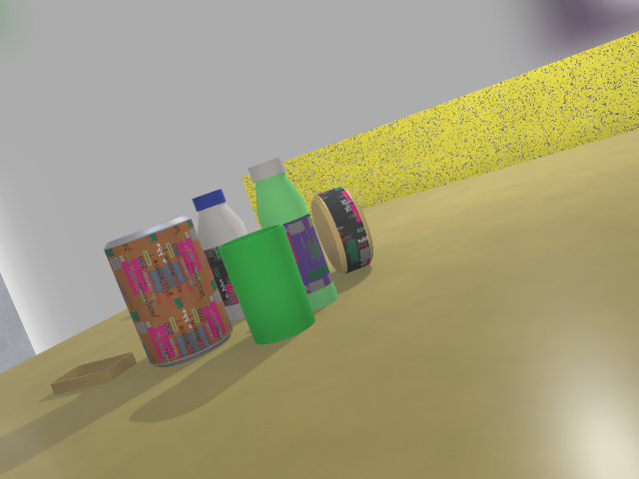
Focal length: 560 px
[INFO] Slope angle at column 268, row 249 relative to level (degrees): 89
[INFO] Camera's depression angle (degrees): 7
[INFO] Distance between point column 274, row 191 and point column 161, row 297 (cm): 12.3
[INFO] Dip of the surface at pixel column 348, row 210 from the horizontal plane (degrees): 61
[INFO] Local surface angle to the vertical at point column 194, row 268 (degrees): 0
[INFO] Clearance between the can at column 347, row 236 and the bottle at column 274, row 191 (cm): 3.6
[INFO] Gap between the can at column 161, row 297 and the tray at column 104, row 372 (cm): 2.5
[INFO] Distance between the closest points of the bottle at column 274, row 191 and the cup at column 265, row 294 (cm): 0.8
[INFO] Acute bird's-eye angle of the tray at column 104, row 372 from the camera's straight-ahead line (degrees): 70
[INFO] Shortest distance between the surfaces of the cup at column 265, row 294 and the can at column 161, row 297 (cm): 3.0
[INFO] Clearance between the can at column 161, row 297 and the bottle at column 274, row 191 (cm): 5.3
